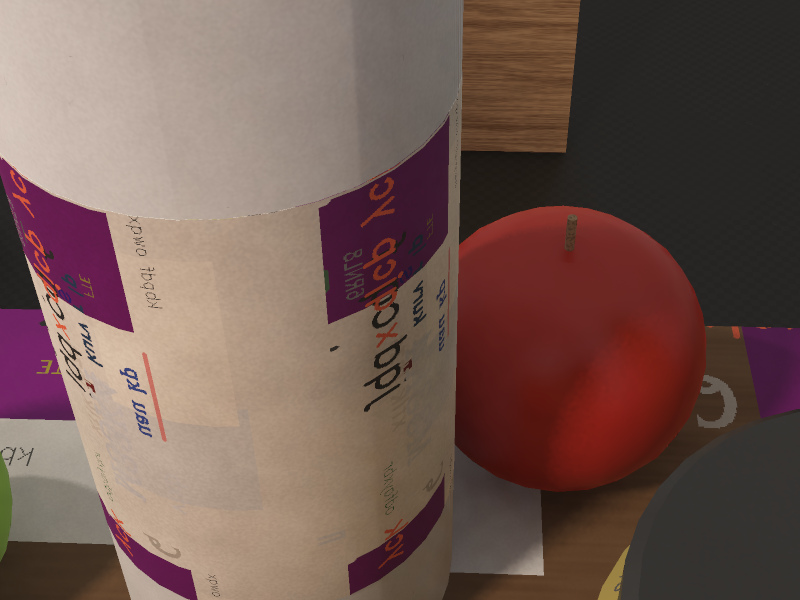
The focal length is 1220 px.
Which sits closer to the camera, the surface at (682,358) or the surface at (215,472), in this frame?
The surface at (215,472).
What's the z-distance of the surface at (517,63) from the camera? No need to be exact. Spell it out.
One hundred sixty-four centimetres.
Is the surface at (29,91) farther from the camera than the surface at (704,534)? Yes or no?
Yes.
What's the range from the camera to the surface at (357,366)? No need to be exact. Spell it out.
Twenty-three centimetres.
